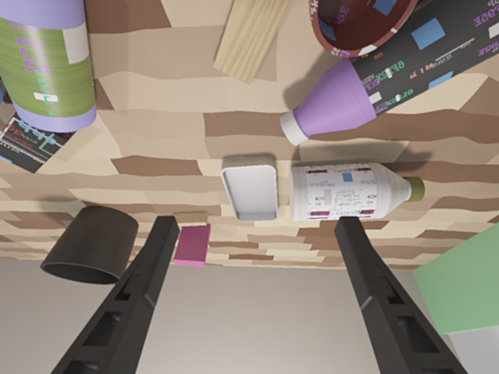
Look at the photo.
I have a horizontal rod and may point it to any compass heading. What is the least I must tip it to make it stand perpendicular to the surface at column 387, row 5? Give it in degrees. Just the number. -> 7
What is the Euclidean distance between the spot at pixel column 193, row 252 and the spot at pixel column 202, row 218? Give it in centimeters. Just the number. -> 5.9
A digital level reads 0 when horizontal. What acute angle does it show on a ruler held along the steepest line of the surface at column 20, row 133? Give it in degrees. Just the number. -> 0
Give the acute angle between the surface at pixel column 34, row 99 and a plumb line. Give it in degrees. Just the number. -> 82
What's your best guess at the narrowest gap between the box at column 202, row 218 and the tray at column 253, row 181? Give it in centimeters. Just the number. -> 5.1
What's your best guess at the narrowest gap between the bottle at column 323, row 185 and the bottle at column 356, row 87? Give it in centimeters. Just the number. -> 4.4
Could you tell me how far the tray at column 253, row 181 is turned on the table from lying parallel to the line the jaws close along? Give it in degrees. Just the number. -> 84
